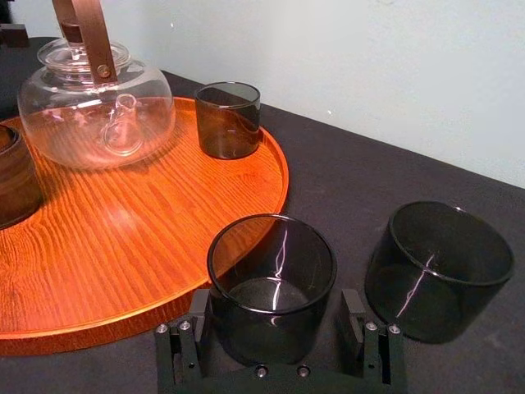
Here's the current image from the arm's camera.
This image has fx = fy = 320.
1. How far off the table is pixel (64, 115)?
Its height is 5.9 centimeters.
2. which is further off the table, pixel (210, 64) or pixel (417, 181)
Pixel (210, 64) is higher.
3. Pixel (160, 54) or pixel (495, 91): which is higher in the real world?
Pixel (495, 91) is higher.
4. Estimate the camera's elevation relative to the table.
It's 18.2 centimeters up.
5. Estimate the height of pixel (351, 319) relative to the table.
It's 5.1 centimeters up.
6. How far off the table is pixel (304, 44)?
It's 8.6 centimeters up.
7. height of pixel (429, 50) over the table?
It's 10.4 centimeters up.
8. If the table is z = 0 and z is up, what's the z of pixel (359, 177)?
It's 0.0 centimeters up.
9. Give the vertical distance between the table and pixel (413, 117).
It's 3.3 centimeters up.
